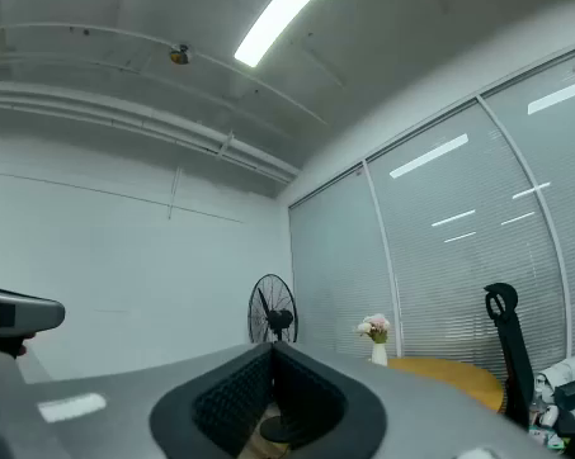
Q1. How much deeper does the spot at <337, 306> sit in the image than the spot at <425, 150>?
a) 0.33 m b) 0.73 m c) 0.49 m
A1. a

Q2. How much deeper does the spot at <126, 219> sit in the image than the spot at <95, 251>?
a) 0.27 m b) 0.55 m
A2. a

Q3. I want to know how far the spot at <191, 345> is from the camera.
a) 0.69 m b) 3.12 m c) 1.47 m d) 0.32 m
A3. c

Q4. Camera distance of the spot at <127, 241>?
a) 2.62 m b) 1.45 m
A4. b

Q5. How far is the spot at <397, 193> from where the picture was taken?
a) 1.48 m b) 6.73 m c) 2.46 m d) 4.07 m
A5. a

